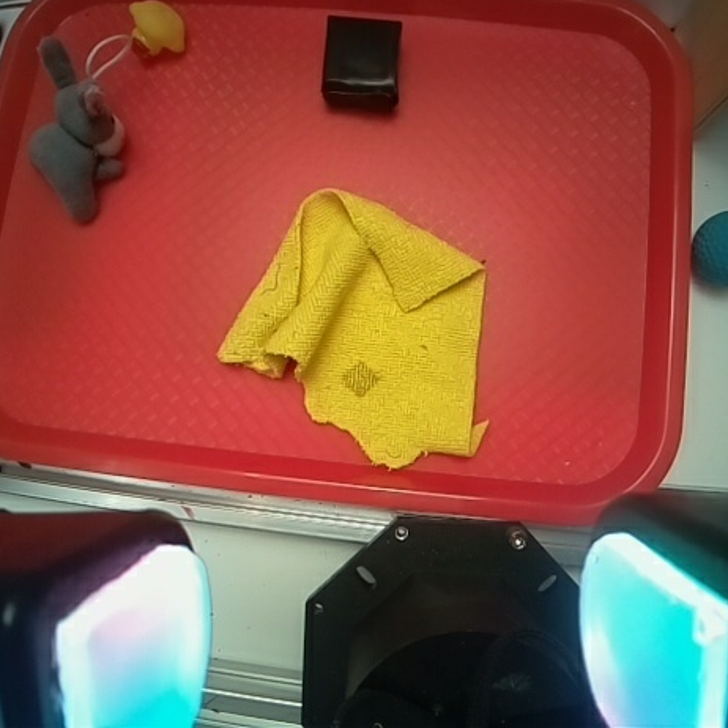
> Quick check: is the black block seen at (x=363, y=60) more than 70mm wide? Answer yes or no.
No
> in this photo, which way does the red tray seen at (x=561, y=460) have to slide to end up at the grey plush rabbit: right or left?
Left
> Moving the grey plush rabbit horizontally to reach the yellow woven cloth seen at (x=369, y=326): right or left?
Right
